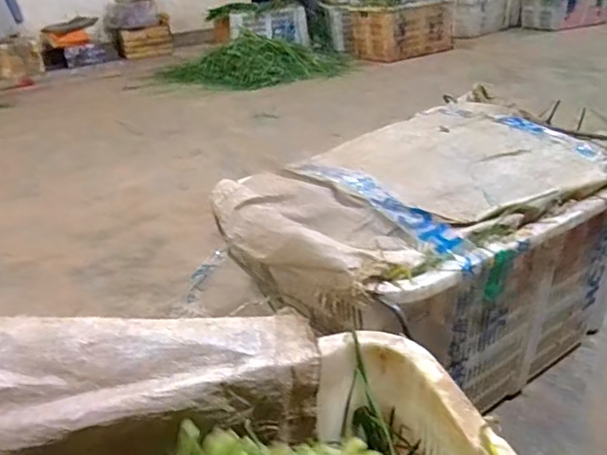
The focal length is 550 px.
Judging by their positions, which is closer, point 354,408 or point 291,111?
point 354,408

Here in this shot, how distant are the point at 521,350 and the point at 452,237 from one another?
11.84 inches

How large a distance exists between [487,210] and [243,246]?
34.6 cm

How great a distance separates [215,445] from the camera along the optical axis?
0.287m

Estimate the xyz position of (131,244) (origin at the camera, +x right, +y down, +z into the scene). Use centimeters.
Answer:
(-49.1, 4.9, 157.6)

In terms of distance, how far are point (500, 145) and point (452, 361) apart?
0.388 m

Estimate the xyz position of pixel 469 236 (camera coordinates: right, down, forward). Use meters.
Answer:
(0.216, 0.011, 0.716)

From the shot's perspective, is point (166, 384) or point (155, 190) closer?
point (166, 384)

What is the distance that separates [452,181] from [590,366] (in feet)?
1.606

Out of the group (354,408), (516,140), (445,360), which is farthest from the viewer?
(516,140)

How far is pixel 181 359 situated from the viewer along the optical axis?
55.0 centimetres

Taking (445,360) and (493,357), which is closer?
(445,360)

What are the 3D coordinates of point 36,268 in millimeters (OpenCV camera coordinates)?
(-734, 113, 1515)

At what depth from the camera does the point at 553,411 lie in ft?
3.011

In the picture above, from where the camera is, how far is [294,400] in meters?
0.568

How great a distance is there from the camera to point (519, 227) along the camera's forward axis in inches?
29.73

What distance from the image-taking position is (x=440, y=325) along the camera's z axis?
28.32 inches

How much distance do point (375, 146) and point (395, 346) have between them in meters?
0.519

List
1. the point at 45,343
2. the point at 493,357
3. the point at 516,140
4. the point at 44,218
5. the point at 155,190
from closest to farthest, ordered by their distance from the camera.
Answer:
the point at 45,343, the point at 493,357, the point at 516,140, the point at 44,218, the point at 155,190

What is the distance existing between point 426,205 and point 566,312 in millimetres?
359

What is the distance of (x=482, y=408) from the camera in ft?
2.985

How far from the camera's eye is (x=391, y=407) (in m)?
0.583

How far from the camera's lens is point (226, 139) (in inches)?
100.37
